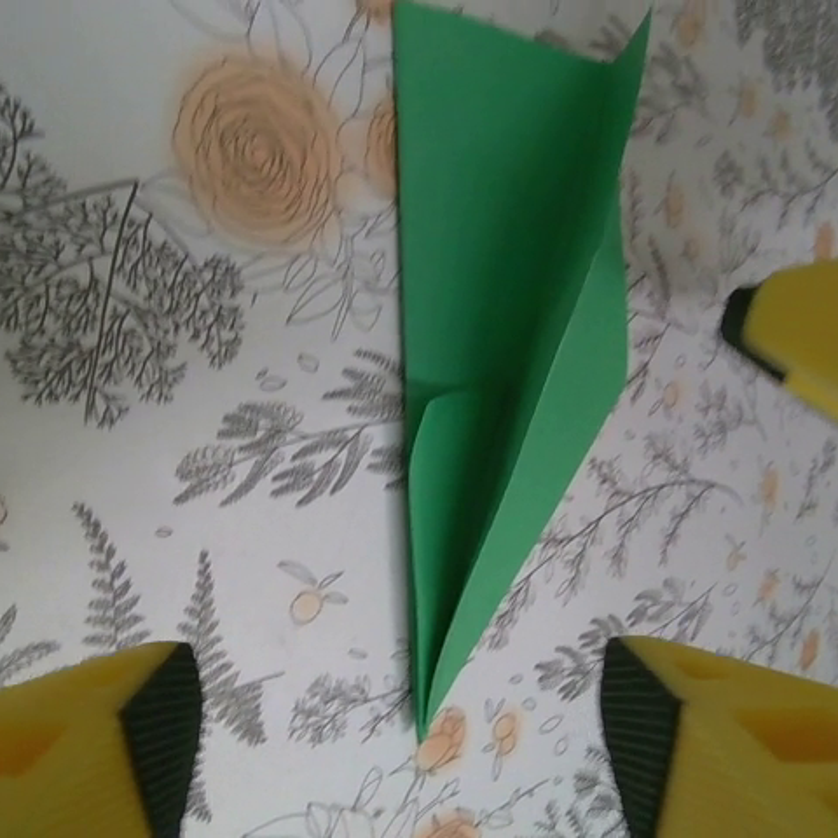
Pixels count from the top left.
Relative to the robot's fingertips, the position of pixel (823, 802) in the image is lower.
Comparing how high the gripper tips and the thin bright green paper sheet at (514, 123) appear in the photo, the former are lower.
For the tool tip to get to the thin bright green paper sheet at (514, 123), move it 3.3 cm right, 6.4 cm up and 13.7 cm forward.
